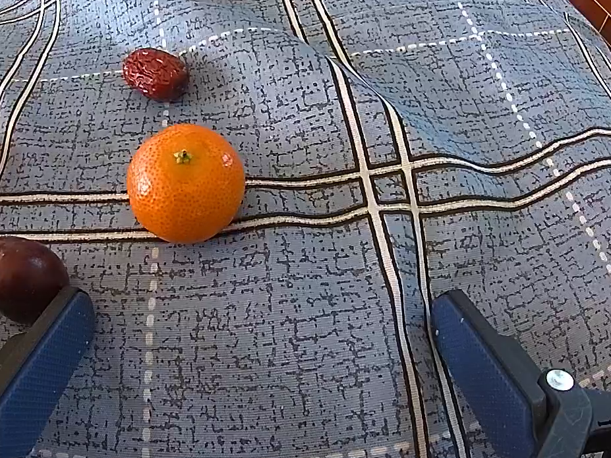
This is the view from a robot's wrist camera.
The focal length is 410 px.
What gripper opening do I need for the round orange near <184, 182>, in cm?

3.4 cm.

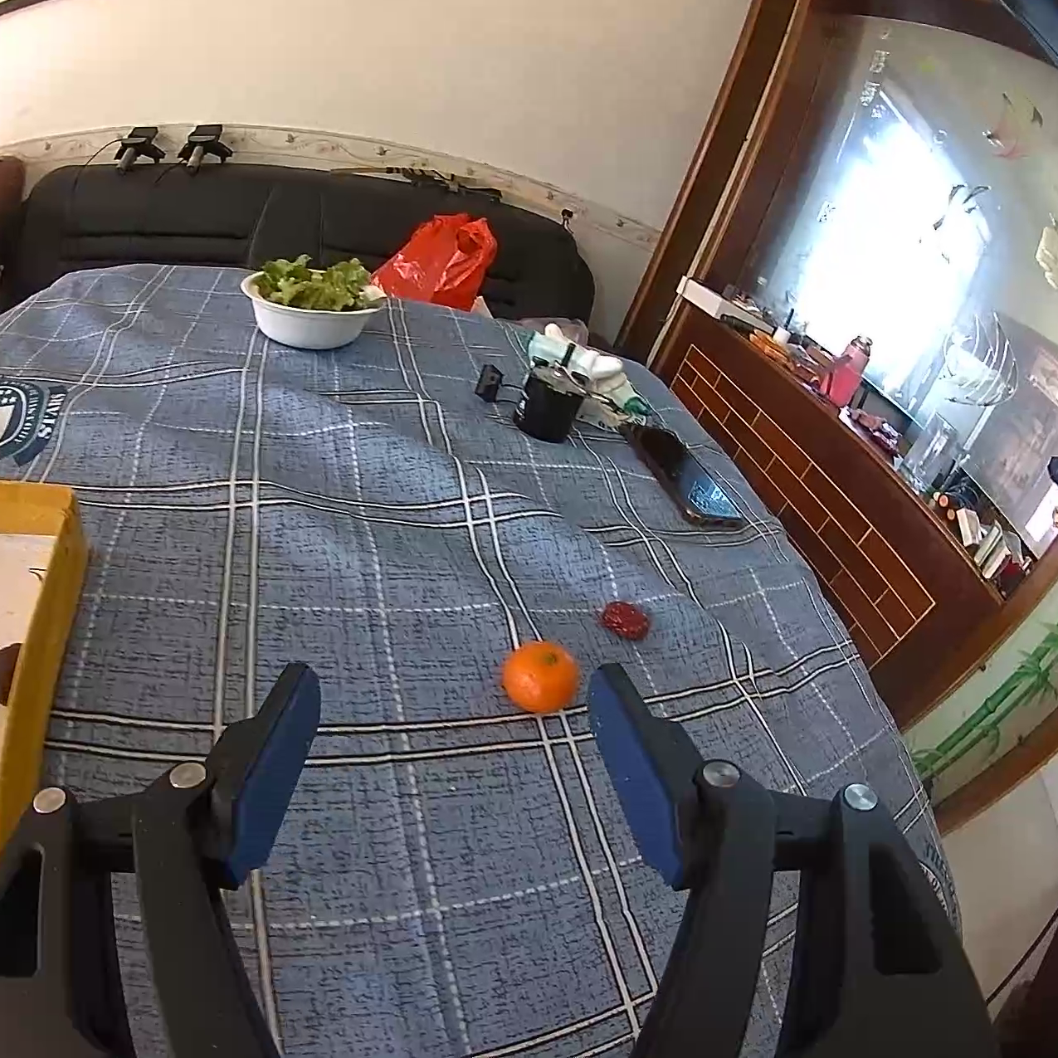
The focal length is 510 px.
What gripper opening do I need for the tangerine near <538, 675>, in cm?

3.9 cm.

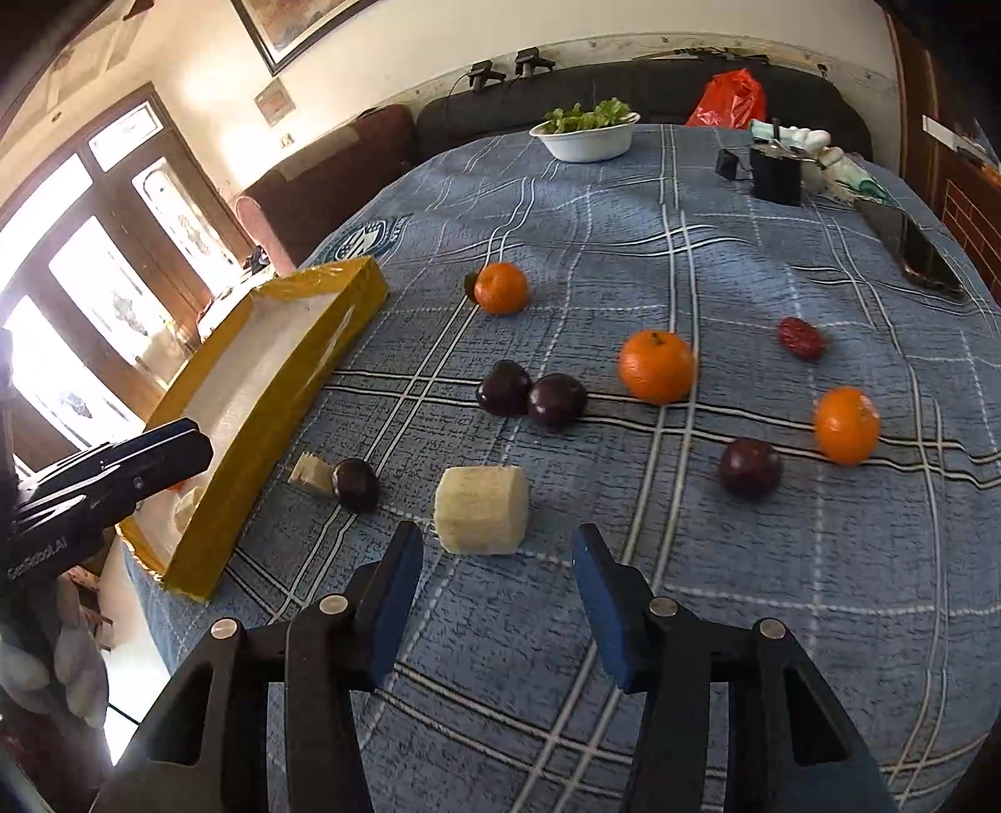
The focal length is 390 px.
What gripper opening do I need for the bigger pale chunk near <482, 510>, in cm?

3.8 cm.

